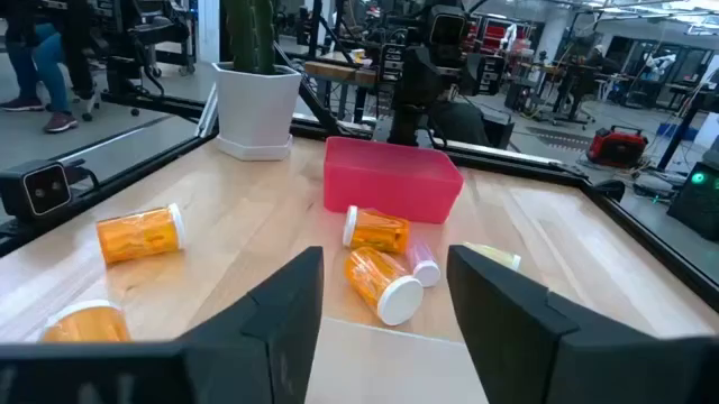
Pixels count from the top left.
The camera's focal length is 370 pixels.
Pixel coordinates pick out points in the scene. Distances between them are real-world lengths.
The segment joining point (515, 35) and point (157, 149) has a length of 186.7 inches.
Of the two, point (371, 343) and point (190, 120), the farther is point (190, 120).
The z-distance from the camera to point (522, 357) is 2.6 inches.
Point (515, 35) appears at a camera distance of 169.6 inches.
From the lens, point (671, 269) is about 18.3 inches away.
